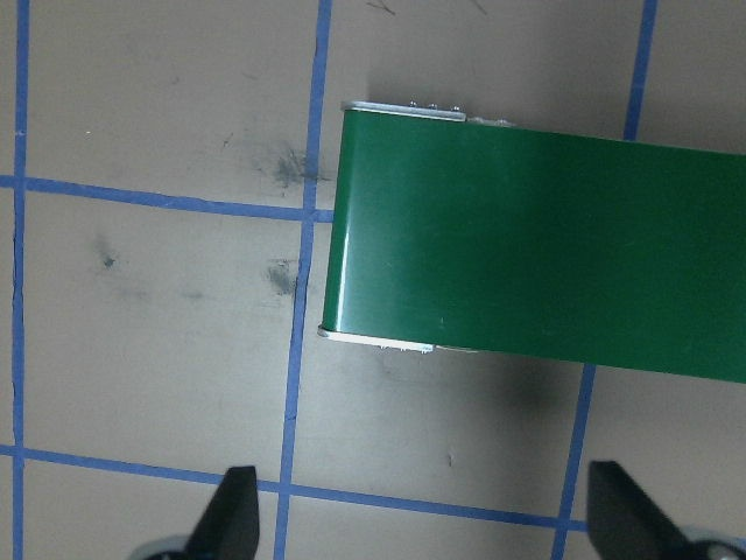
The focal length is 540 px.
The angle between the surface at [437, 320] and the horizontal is 3 degrees.
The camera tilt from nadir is 9 degrees.
